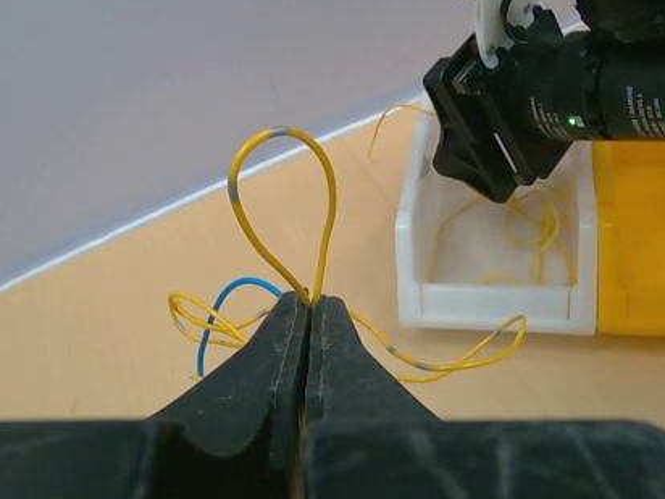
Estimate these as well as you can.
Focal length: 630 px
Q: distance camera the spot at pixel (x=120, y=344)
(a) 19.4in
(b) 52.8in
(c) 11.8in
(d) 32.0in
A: a
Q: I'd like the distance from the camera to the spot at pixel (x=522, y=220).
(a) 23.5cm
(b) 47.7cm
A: b
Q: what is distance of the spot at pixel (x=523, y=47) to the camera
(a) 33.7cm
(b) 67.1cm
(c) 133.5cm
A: a
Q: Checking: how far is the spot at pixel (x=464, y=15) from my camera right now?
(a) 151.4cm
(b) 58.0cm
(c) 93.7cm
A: b
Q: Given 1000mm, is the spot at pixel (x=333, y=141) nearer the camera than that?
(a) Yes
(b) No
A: a
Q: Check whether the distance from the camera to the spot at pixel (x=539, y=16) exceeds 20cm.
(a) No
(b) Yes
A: b
